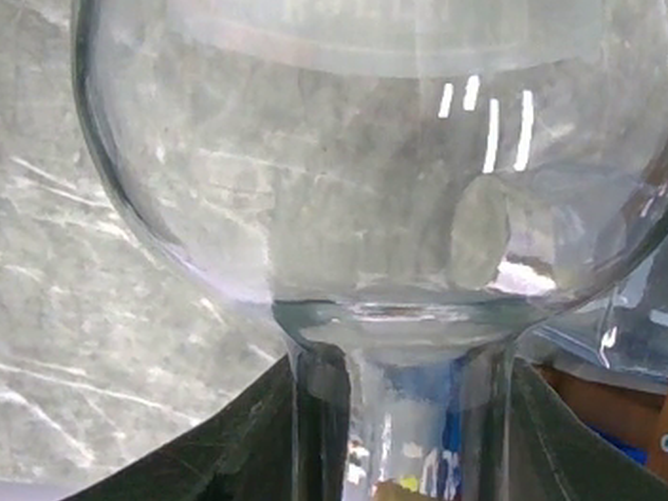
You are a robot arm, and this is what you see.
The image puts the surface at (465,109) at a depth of nine centimetres.
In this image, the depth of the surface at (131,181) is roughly ten centimetres.
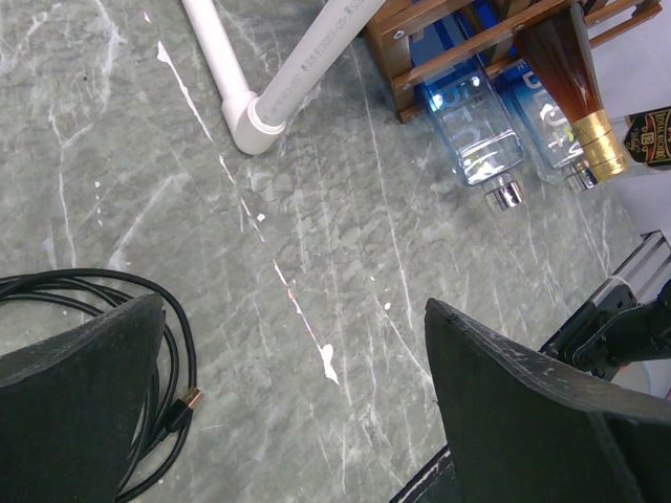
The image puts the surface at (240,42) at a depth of forty-three centimetres.
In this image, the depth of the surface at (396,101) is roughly forty-six centimetres.
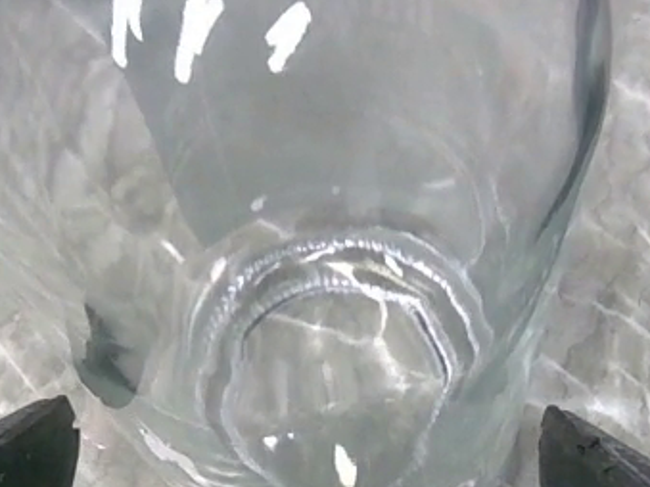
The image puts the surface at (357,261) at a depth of twenty-five centimetres.
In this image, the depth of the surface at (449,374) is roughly twenty-two centimetres.
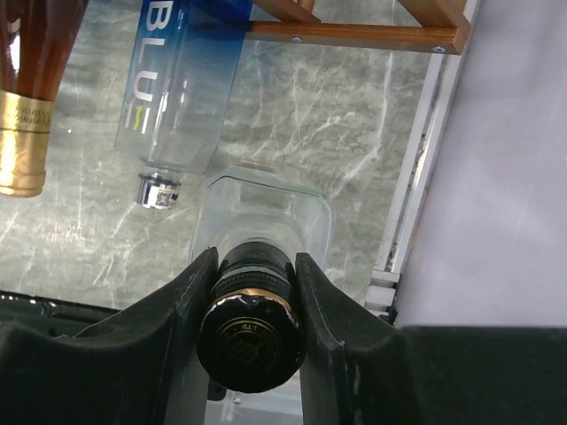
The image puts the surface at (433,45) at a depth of twenty-two centimetres.
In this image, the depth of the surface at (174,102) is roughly twenty-seven centimetres.
